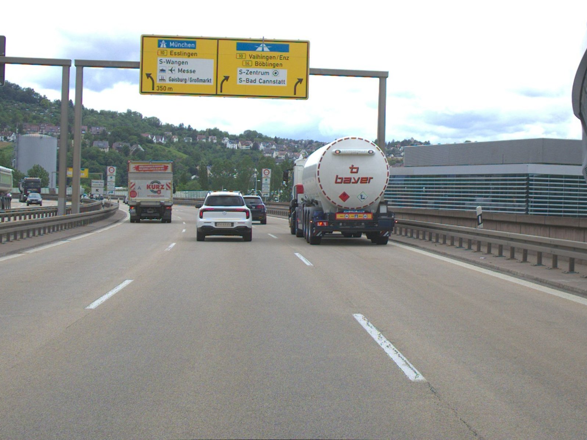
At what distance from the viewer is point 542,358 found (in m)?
12.2

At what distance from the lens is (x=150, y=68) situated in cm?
5879

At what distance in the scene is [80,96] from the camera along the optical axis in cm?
5937

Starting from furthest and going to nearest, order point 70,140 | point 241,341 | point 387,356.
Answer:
point 70,140
point 241,341
point 387,356

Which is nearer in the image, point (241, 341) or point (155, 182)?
point (241, 341)

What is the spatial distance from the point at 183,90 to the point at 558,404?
50917 mm

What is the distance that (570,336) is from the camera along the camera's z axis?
556 inches

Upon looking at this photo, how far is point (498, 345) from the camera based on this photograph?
13.3 metres

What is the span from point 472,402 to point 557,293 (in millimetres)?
11270

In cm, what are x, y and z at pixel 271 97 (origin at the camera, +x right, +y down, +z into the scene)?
(-104, -581, 5982)

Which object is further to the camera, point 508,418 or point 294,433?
point 508,418

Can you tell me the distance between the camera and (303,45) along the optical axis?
59705 millimetres

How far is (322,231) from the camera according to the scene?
40.0 m

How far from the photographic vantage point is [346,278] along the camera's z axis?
78.9ft

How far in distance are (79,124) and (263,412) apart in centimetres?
5163

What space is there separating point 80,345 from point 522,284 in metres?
11.4

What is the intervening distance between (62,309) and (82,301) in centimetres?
140

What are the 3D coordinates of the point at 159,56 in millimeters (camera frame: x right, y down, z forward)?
(-6345, -7690, 59261)

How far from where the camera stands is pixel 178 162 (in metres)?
70.6

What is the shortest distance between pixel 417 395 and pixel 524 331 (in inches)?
201

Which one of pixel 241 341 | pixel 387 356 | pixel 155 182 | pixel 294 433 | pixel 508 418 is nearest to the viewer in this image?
pixel 294 433

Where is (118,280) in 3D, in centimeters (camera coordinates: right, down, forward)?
(-317, 108, 2269)
